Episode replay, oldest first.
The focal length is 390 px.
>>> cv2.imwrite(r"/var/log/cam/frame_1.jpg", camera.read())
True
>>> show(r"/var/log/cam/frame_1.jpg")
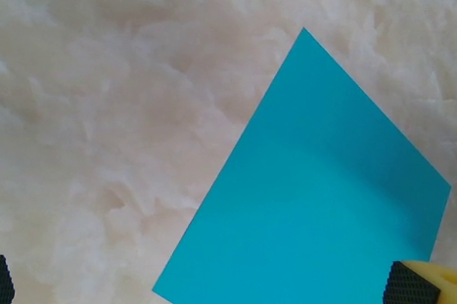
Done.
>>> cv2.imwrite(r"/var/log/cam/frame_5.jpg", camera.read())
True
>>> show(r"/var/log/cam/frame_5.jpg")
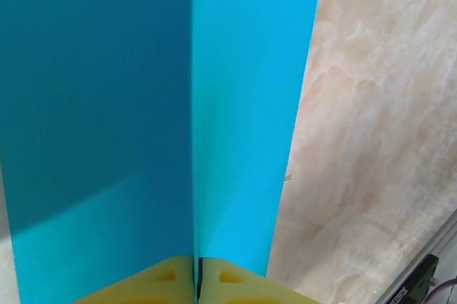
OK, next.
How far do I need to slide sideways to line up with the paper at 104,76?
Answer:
left 2.3 cm
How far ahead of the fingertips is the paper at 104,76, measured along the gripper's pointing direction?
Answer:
about 2.1 cm
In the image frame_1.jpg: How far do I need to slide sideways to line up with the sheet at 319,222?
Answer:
right 7.7 cm
